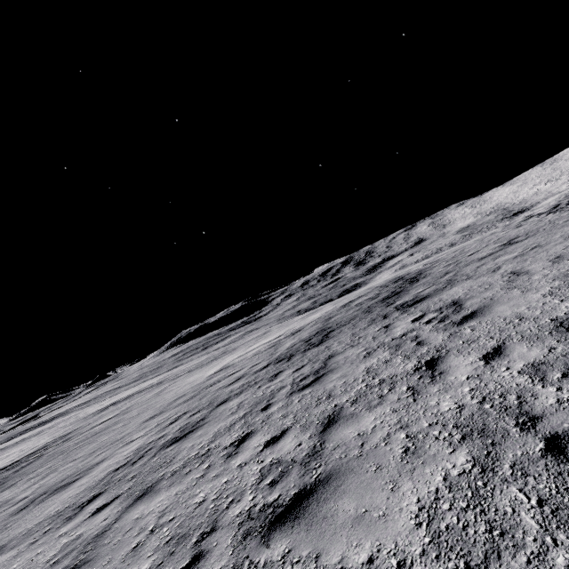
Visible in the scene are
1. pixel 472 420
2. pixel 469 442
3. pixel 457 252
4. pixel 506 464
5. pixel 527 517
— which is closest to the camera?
pixel 527 517

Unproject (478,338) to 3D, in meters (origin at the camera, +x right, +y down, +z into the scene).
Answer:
(3.81, 1.05, 5.58)

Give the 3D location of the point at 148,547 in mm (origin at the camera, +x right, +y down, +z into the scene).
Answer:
(-1922, 3701, 4008)

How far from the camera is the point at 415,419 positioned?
4.04 metres

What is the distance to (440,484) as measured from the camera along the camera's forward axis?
2852 mm

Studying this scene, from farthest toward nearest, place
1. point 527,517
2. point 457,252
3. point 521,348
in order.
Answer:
point 457,252 → point 521,348 → point 527,517

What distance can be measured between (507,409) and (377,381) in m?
2.53

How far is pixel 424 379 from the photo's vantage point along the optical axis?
16.4 feet

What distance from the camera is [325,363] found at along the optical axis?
28.5 ft

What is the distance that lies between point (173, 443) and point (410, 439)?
686 centimetres

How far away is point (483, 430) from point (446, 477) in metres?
0.79

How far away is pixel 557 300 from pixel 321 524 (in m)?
6.00

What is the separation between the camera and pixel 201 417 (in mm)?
9250

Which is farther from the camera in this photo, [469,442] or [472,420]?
[472,420]

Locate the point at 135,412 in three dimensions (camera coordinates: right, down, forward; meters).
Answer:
(-8.38, 7.23, 16.02)

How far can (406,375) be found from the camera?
5445mm

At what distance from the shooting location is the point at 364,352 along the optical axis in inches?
314

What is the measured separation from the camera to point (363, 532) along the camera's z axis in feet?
8.98

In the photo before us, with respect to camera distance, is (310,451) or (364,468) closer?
(364,468)

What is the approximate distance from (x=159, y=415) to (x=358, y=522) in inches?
471

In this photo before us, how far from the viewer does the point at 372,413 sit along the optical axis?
4695 mm

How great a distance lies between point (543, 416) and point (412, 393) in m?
1.82

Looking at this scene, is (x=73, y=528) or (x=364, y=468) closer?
(x=364, y=468)
